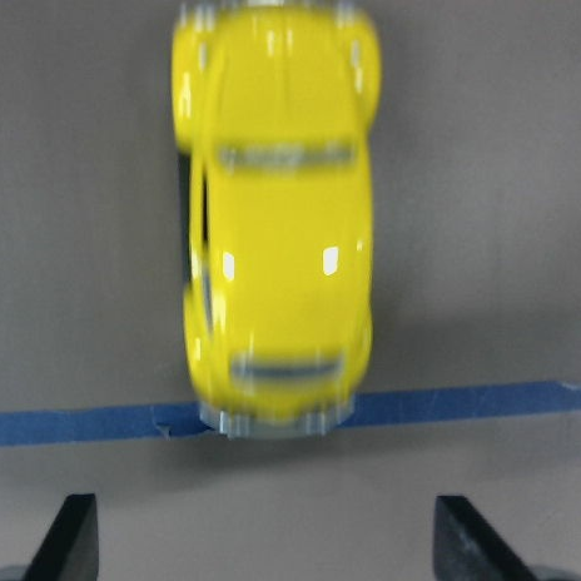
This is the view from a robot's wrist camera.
tool tip to the car at column 276, row 213:
8.6cm.
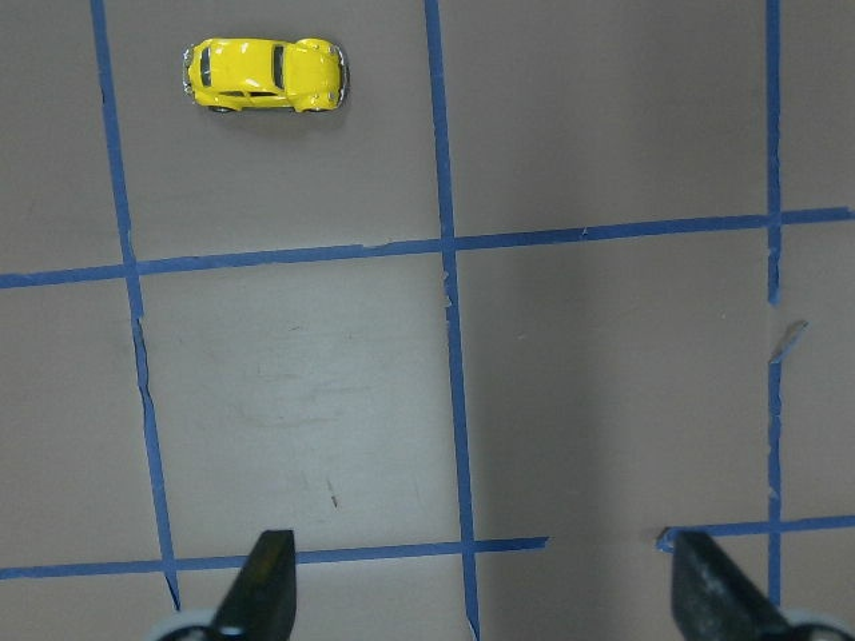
tool tip to the yellow beetle car at column 265, row 74:
36.8cm.
